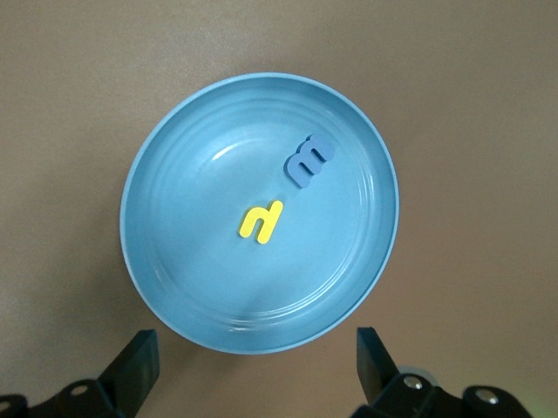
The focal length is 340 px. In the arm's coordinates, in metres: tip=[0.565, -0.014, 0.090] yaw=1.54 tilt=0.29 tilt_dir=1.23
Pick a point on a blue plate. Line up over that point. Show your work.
Blue plate: at (209, 261)
Spot straight below the gripper: (230, 267)
Error right in the picture ≈ -0.014 m
Error up in the picture ≈ 0.007 m
Picture right, in the arm's axes = (cos(yaw), sin(yaw)) = (cos(1.54), sin(1.54)) = (0.031, 1.000)
Picture up, in the arm's axes = (-sin(yaw), cos(yaw)) = (-1.000, 0.031)
Move = error right × picture right + error up × picture up = -0.014 × (0.031, 1.000) + 0.007 × (-1.000, 0.031) = (-0.007, -0.014) m
Goal = tip + move = (0.565, -0.014) + (-0.007, -0.014) = (0.558, -0.028) m
Distance to move = √((-0.007)² + (-0.014)²) = 0.016 m
Lined up to begin with (within 0.02 m)? 0.016 < 0.02, so yes
